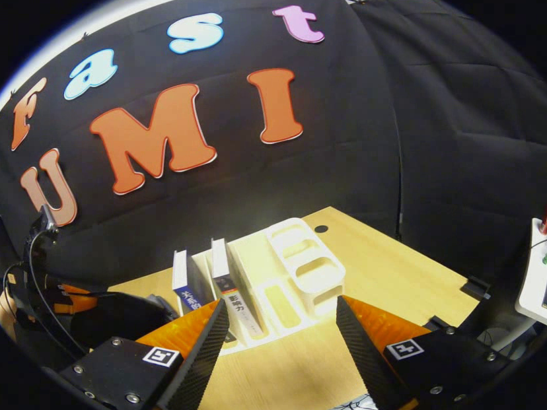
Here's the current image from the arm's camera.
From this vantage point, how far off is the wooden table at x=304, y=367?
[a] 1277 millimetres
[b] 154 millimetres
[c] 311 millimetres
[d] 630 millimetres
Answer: c
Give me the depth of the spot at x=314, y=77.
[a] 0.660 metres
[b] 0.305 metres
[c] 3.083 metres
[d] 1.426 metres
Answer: a
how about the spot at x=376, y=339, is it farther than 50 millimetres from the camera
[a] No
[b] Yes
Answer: b
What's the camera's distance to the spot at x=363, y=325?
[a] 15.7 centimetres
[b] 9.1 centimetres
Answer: b
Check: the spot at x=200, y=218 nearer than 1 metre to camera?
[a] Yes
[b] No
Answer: a
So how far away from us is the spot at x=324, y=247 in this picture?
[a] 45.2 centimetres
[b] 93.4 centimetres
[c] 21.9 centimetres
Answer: a
